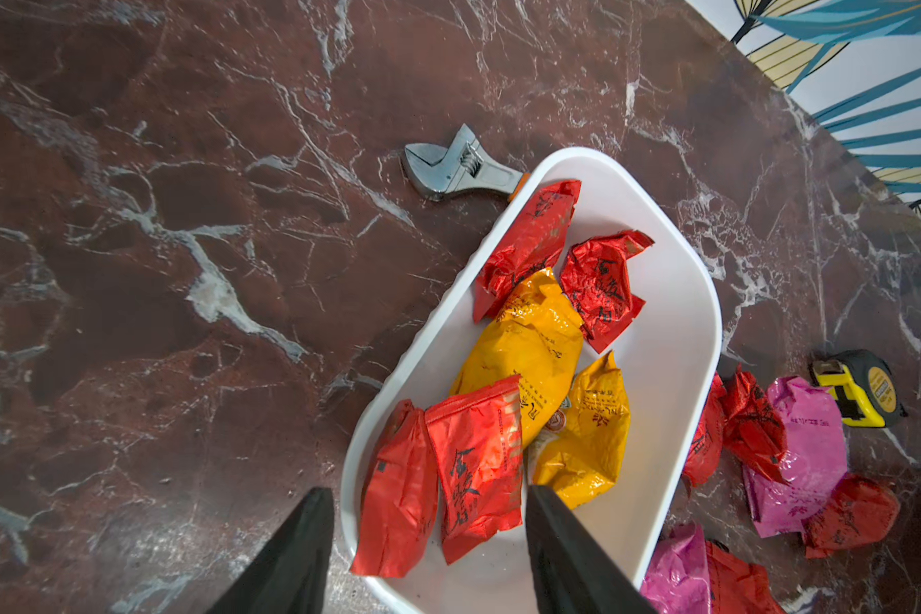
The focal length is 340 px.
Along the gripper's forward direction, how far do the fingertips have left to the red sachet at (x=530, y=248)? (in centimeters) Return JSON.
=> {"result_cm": 12.2}
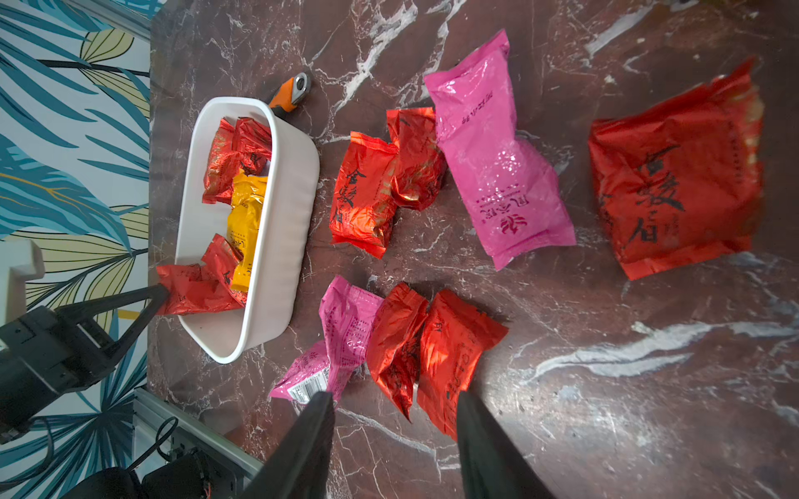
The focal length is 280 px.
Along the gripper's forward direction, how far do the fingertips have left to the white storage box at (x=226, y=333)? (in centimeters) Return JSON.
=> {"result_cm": 18.6}
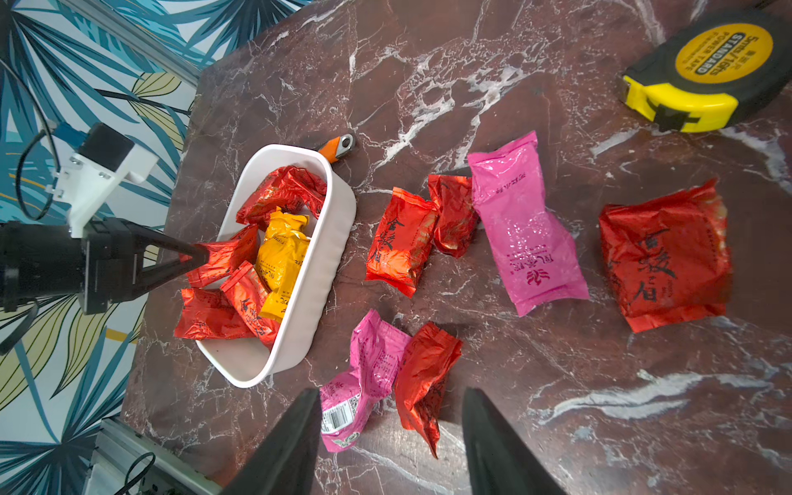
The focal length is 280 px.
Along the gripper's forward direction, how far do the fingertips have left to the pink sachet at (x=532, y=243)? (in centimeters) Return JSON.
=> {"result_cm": 12.1}
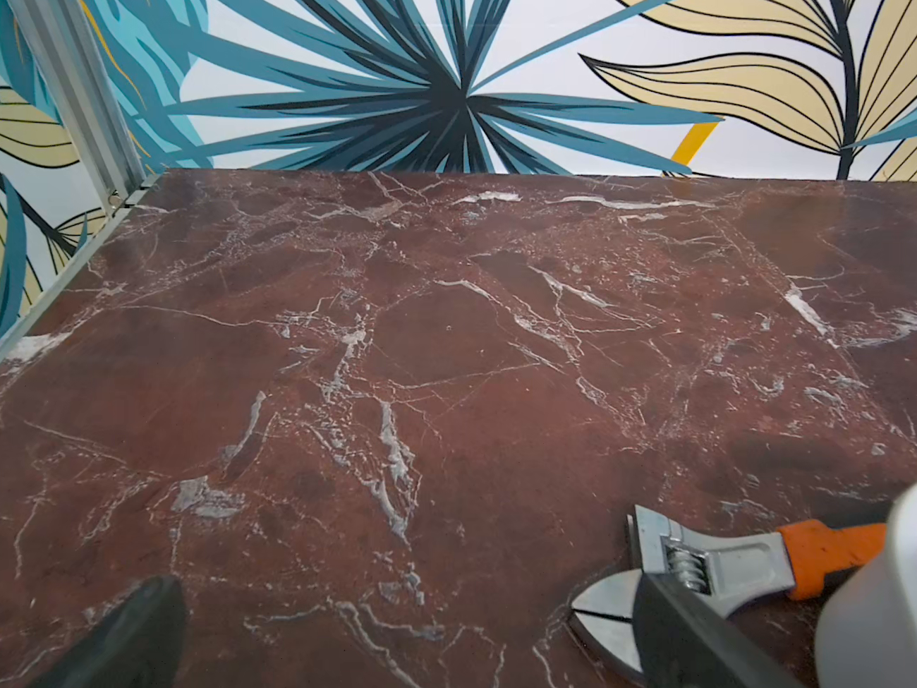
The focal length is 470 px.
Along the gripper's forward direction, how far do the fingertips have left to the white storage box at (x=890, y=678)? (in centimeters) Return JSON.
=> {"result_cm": 0.7}
